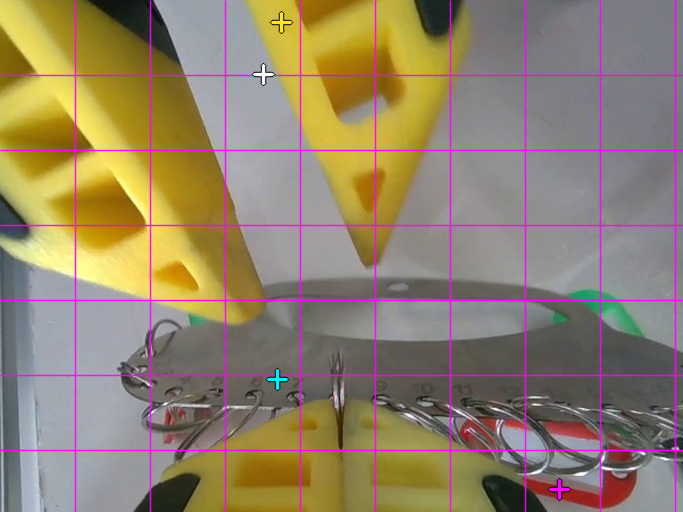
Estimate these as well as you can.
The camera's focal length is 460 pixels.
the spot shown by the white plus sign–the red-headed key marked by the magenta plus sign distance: 23.3 centimeters
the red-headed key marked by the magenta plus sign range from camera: 13.6 centimeters
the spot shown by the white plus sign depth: 25.3 centimeters
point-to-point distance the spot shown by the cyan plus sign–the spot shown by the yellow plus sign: 8.1 centimeters
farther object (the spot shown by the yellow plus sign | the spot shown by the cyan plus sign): the spot shown by the cyan plus sign
